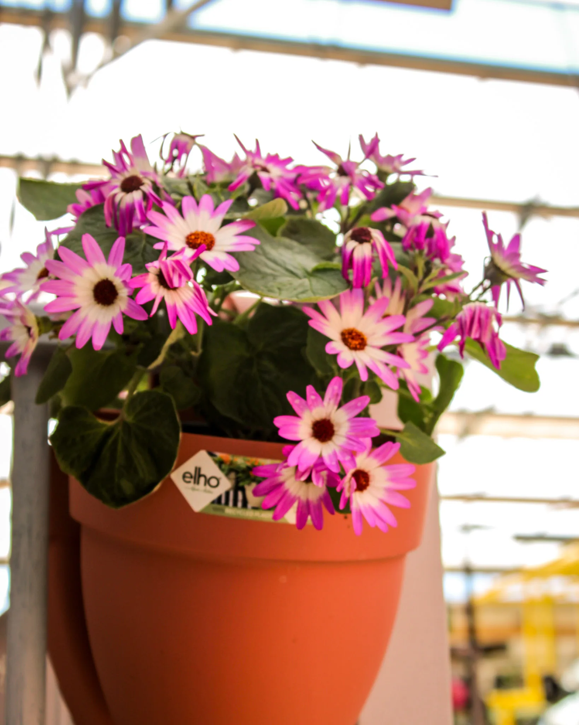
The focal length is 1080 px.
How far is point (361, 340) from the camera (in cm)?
52.4
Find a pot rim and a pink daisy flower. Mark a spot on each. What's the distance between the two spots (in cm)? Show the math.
Pot rim: at (243, 534), depth ≈ 52.8 cm
Pink daisy flower: at (203, 231), depth ≈ 52.4 cm
Offset across the image ≈ 14.8 cm
Depth offset = 52.8 − 52.4 = 0.4 cm
Straight-line distance = √(offset across the image² + depth offset²) = √(14.8² + 0.4²) = 14.8 cm
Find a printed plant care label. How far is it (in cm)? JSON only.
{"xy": [224, 486], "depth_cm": 52.9}
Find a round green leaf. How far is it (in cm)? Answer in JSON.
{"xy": [119, 448], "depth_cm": 54.8}
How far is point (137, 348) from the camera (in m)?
0.583
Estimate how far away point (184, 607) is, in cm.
53.7
